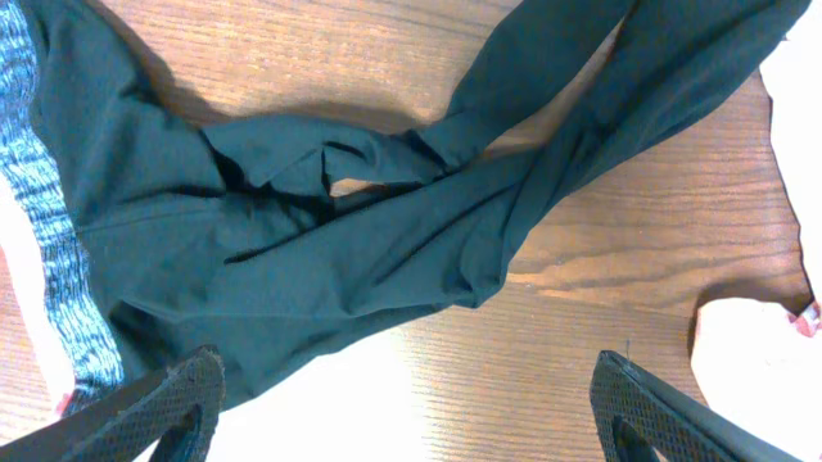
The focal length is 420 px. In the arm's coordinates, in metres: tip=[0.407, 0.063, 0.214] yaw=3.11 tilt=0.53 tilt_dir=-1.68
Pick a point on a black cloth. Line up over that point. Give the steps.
Black cloth: pixel (263, 268)
Going straight down, the gripper lands at: (395, 305)
Error right in the image ~ -0.091 m
Error up in the image ~ 0.025 m
Image right, in the arm's axes = (cos(yaw), sin(yaw)) = (cos(3.11), sin(3.11)) = (-1.000, 0.032)
Image up, in the arm's axes = (-sin(yaw), cos(yaw)) = (-0.032, -1.000)
Move = error right * image right + error up * image up = -0.091 * (-1.000, 0.032) + 0.025 * (-0.032, -1.000) = (0.090, -0.028) m
Goal = tip + move = (0.407, 0.063) + (0.090, -0.028) = (0.497, 0.035) m
Distance to move = sqrt(0.090**2 + (-0.028)**2) = 0.094 m
Already lined up (within 0.02 m)? 0.094 >= 0.02, so no
